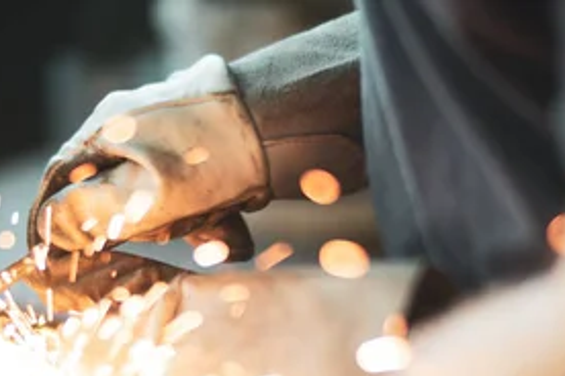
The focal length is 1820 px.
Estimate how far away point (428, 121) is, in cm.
78.9
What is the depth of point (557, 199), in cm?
75.9
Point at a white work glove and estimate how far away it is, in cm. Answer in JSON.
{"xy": [156, 168], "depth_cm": 93.9}
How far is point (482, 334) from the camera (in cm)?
73.1
